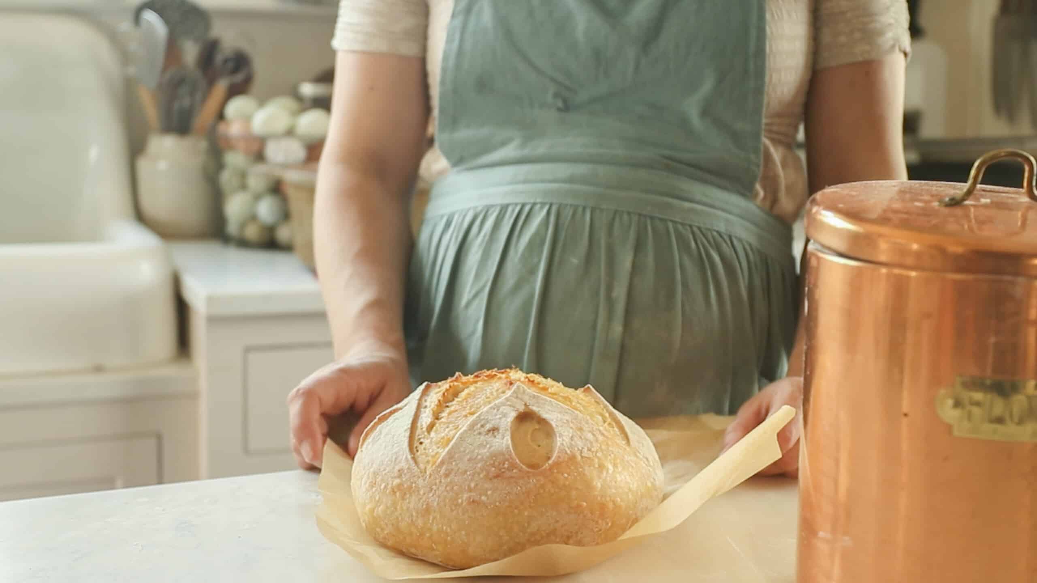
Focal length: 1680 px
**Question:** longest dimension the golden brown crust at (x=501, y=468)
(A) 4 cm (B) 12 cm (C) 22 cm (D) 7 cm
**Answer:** (C) 22 cm

